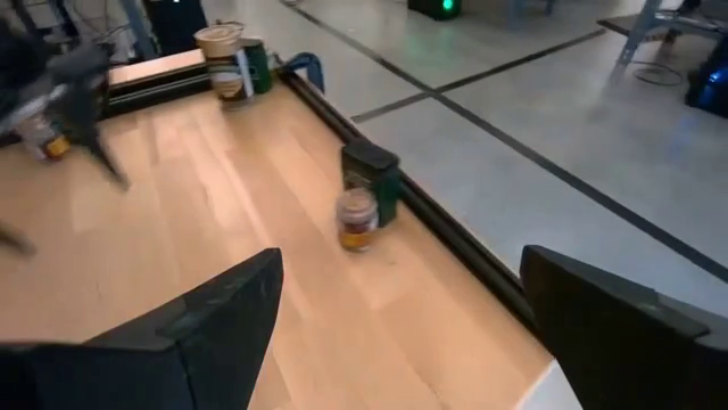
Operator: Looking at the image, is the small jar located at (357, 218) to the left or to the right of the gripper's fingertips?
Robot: left
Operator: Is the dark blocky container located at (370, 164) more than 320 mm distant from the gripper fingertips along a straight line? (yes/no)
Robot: no
